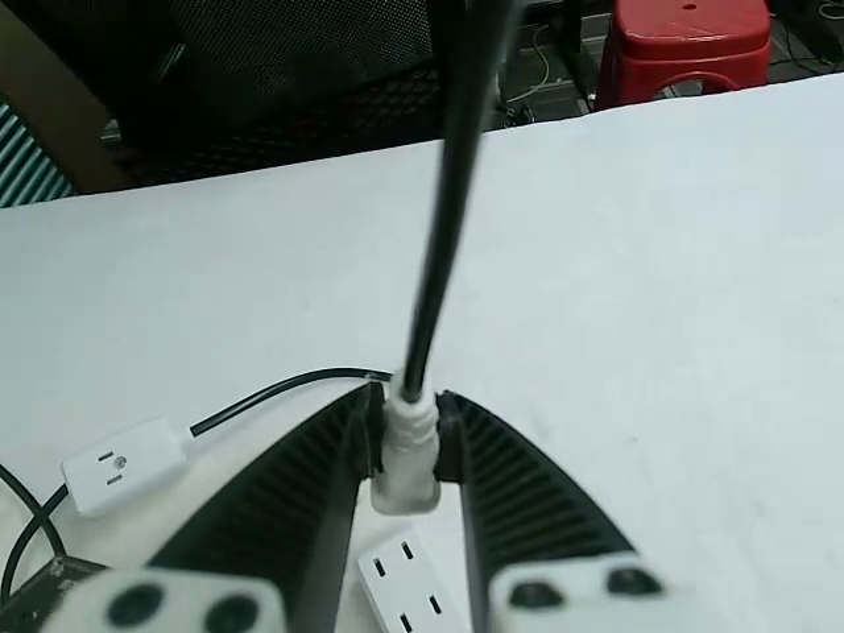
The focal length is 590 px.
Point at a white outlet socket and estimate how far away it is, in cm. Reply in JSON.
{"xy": [404, 588], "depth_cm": 22.5}
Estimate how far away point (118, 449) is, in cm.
30.1
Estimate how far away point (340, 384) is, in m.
0.32
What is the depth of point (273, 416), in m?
0.31
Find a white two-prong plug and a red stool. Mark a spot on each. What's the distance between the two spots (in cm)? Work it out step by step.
White two-prong plug: pixel (404, 466), depth ≈ 12.5 cm
Red stool: pixel (686, 33), depth ≈ 72.7 cm
Offset in the image plane ≈ 48.8 cm
Depth offset = 72.7 − 12.5 = 60.2 cm
Total distance = √(offset in the image plane² + depth offset²) = √(48.8² + 60.2²) = 77.5 cm
